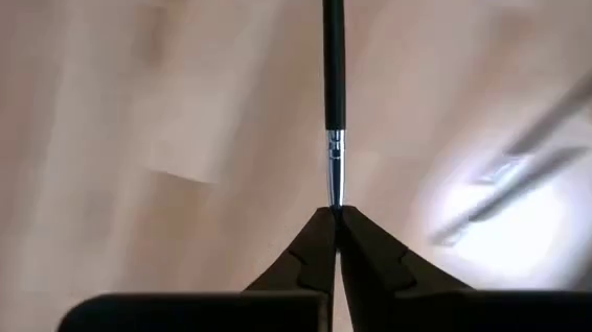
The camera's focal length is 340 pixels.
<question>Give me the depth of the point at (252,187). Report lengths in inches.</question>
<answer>9 inches</answer>
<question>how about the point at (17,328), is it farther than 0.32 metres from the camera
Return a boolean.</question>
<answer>false</answer>
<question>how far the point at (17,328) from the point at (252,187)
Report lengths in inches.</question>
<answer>7 inches</answer>
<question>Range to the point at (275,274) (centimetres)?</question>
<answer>6 centimetres</answer>
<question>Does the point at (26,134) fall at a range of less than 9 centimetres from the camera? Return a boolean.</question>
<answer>false</answer>
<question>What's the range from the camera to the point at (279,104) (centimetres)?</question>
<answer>21 centimetres</answer>
